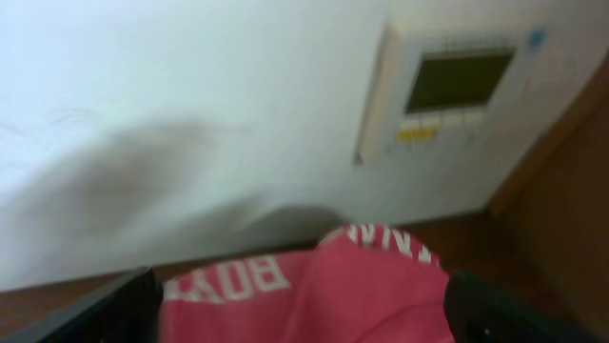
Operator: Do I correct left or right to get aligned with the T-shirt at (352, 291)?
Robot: right
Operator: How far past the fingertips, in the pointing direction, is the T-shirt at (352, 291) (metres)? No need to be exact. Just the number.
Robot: 0.09
